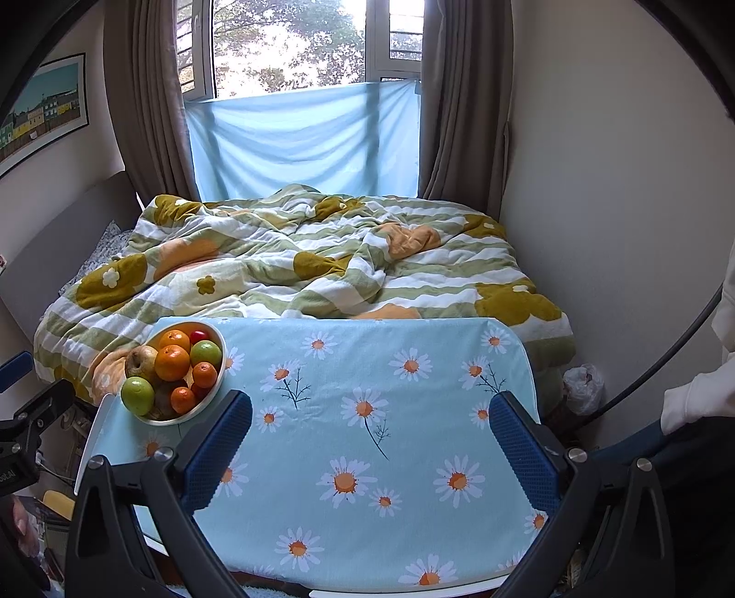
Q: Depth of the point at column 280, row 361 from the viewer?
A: The point at column 280, row 361 sits about 0.414 m away.
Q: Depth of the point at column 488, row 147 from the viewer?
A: The point at column 488, row 147 sits about 1.151 m away.
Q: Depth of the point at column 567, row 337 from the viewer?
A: The point at column 567, row 337 sits about 0.545 m away.
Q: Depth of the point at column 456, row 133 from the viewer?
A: The point at column 456, row 133 sits about 1.109 m away.
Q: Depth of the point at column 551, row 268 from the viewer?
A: The point at column 551, row 268 sits about 0.888 m away.
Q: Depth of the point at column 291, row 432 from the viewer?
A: The point at column 291, row 432 sits about 0.334 m away.
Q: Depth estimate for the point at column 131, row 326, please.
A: I'd estimate 0.667 m.
